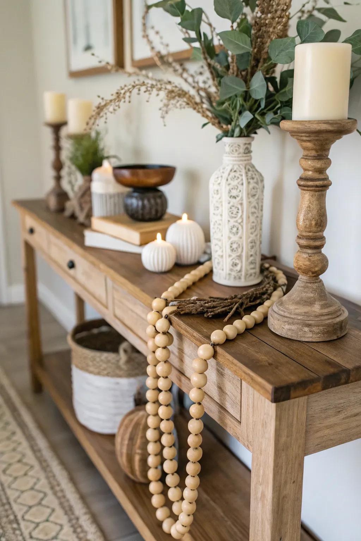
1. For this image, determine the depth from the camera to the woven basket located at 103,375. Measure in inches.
74.3
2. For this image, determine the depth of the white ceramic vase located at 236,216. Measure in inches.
53.7
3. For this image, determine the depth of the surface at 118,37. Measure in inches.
81.7
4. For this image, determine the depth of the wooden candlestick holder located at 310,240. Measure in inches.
45.9
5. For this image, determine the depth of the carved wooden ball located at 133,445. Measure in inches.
66.2
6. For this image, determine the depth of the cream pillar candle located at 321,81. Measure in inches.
43.4
